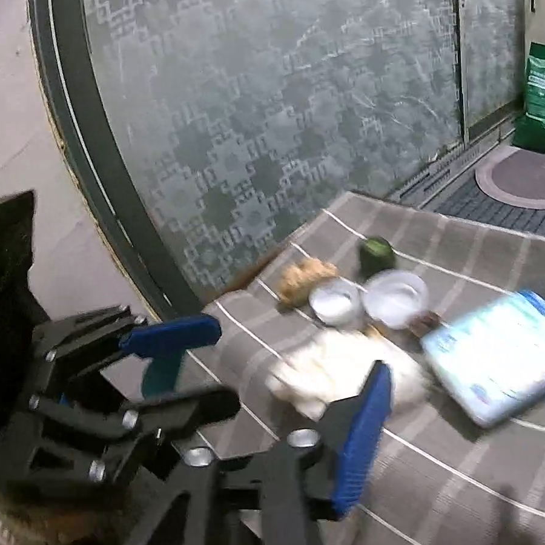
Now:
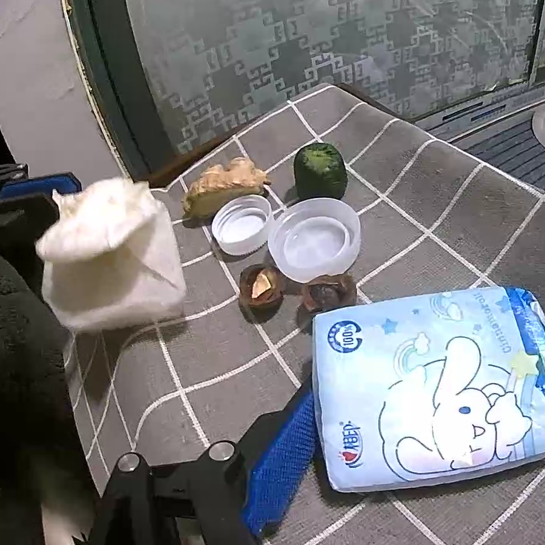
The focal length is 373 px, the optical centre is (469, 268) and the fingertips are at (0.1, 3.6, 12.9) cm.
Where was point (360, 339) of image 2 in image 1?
[455, 342]
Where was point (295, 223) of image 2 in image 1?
[374, 292]
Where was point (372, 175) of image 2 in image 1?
[411, 251]
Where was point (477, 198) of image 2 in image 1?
[486, 248]
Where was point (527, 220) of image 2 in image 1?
[521, 251]
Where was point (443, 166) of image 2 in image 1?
[459, 234]
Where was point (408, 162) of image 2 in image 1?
[435, 237]
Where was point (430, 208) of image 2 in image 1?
[458, 261]
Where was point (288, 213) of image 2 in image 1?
[366, 287]
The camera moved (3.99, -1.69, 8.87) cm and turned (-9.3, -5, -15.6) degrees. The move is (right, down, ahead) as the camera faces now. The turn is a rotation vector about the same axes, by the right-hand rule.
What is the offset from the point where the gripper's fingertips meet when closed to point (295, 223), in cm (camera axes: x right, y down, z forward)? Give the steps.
Same point in image 1: (374, 292)
Lens distortion: too large to triangulate
Depth by eye ≈ 15.2 cm
Right of the camera ≈ -7.8 cm
Down from the camera ≈ -2.0 cm
Offset = (right, down, depth) − fingertips = (-7.8, -2.0, 15.2) − (0.1, 3.6, 12.9) = (-7.9, -5.6, 2.3) cm
Would the fingertips close on that exact spot? no
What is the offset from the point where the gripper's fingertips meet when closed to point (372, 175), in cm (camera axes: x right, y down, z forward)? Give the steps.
Same point in image 1: (411, 251)
Lens distortion: small
Corrected for the turn = (411, 251) rotated by (9.3, 5, 15.6) degrees = (458, 180)
Parallax in x = 458 − 372 = 86 px
Pixels from centre = 458 − 469 = -11 px
Depth = (focal length × move right − pixels from centre × move ahead) ÷ parallax = (373 × 3.99 − (-11) × 8.87) ÷ 86 = (1488.27 − (-97.57)) ÷ 86 = 1585.84 ÷ 86 = 18.4 cm
Right of the camera ≈ -5.1 cm
Down from the camera ≈ -4.8 cm
Offset = (right, down, depth) − fingertips = (-5.1, -4.8, 18.4) − (0.1, 3.6, 12.9) = (-5.2, -8.4, 5.5) cm
Would the fingertips close on that exact spot? no
